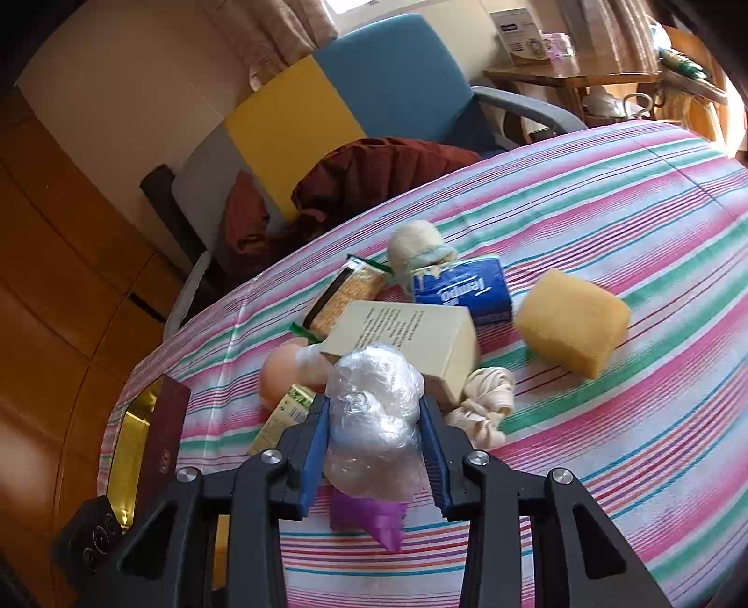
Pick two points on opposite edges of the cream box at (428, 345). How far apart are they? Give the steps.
Physical size ≈ 10.8 cm
Endpoints: (342, 311), (476, 364)
Size in the image = √((476 - 342)² + (364 - 311)²) = 144 px
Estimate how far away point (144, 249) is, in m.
1.161
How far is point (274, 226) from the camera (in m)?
0.948
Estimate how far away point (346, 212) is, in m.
0.571
